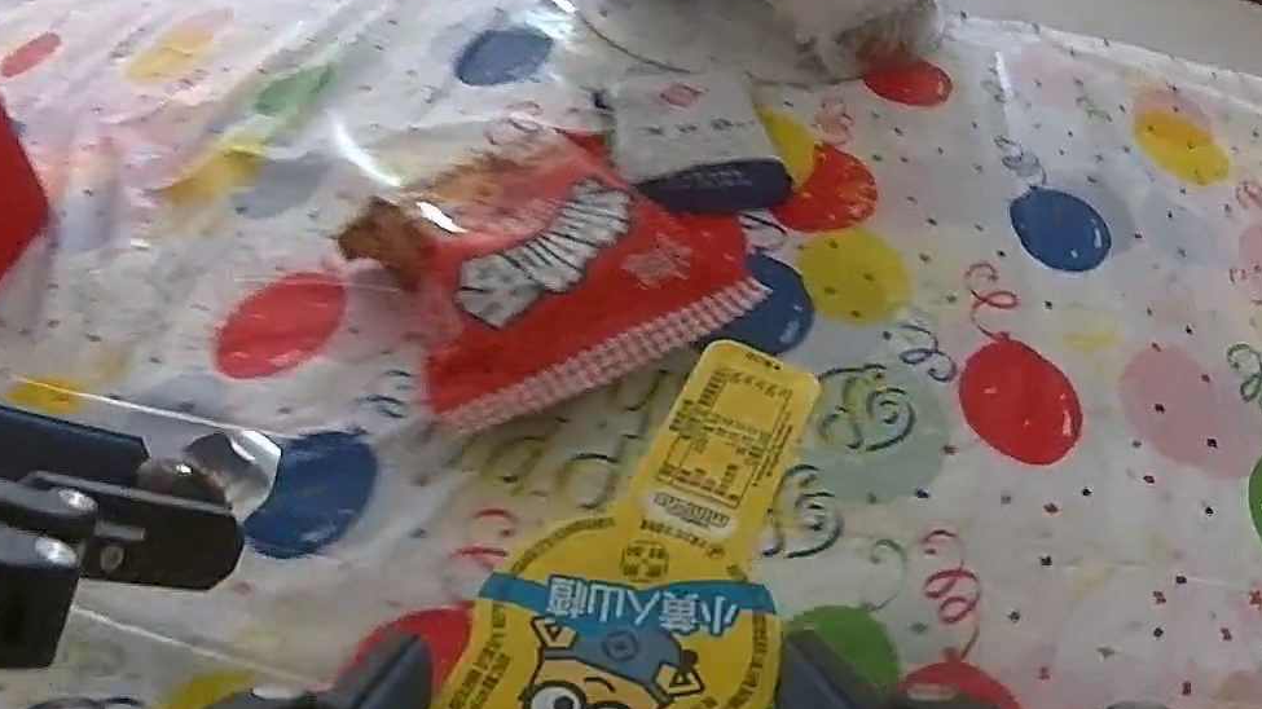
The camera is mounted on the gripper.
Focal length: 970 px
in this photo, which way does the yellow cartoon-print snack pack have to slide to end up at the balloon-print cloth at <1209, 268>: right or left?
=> right
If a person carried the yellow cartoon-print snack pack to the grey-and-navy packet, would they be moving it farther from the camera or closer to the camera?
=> farther
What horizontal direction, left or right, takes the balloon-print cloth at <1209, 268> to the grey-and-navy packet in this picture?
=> left
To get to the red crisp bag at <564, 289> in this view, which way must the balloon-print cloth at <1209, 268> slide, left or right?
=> left
